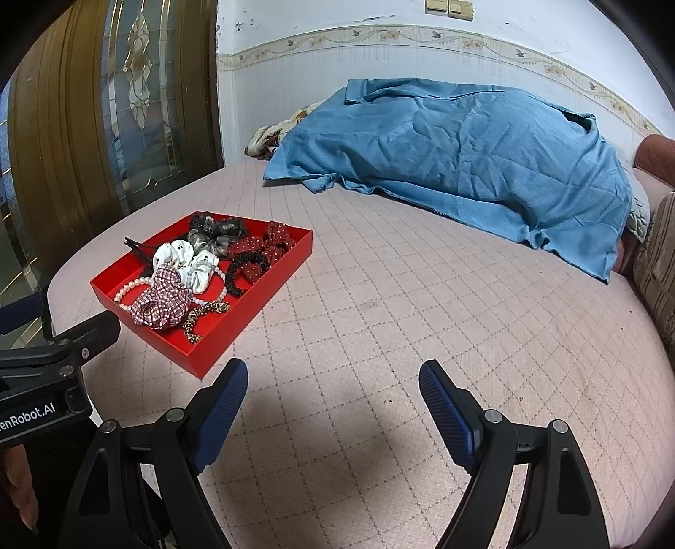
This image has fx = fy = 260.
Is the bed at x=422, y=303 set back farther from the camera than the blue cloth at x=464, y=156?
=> no
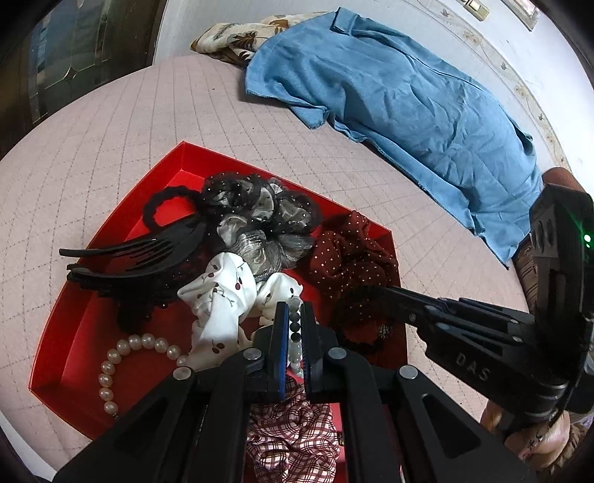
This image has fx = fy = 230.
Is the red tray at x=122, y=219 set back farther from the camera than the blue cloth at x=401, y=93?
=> no
